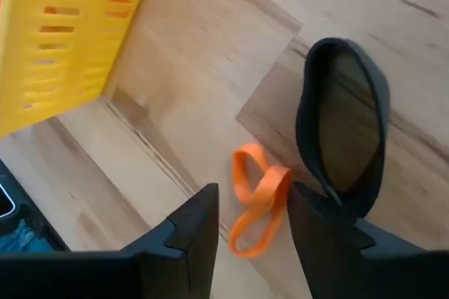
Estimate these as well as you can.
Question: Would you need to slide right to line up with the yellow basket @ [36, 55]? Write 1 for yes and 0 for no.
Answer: 0

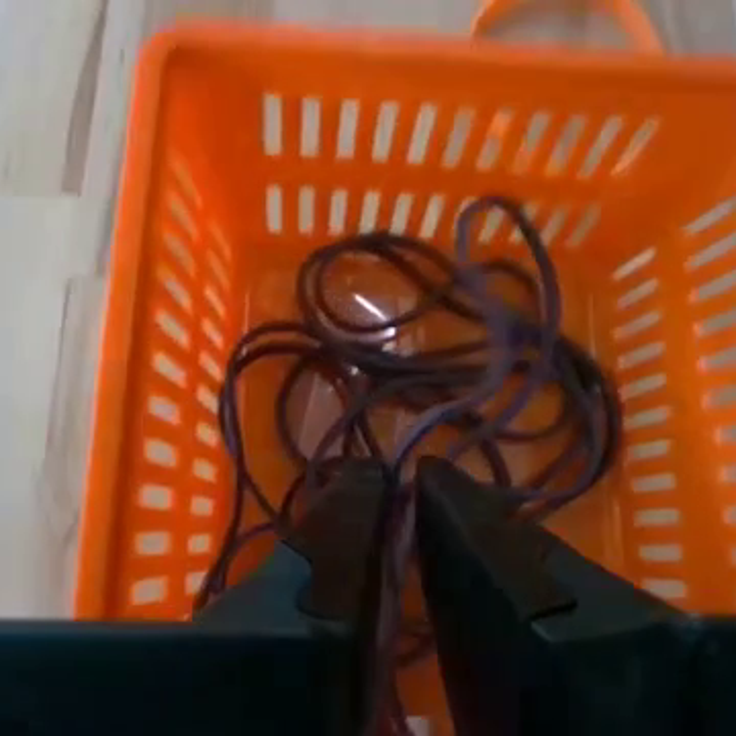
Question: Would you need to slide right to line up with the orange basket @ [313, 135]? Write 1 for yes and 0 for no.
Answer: 0

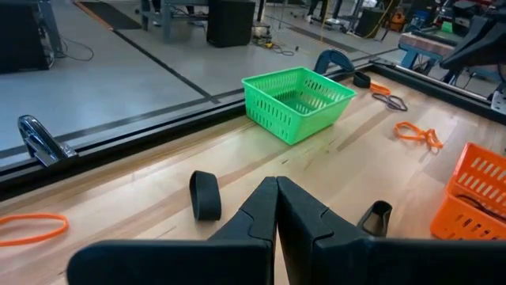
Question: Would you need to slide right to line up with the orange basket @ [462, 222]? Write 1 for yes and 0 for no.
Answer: 1

